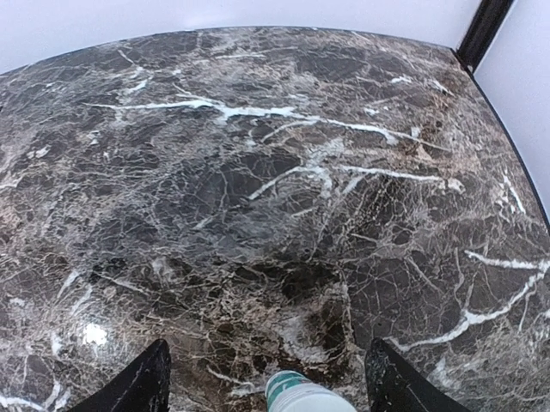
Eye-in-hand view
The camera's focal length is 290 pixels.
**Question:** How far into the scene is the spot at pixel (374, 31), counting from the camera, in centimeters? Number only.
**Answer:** 32.9

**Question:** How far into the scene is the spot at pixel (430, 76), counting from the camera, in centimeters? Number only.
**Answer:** 26.4

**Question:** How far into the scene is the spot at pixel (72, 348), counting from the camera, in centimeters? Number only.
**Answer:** 13.8

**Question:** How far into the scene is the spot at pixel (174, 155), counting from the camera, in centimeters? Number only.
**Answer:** 20.3

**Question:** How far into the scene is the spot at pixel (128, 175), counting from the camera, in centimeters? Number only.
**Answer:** 19.5

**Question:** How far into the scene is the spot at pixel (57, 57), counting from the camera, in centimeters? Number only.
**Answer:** 27.8

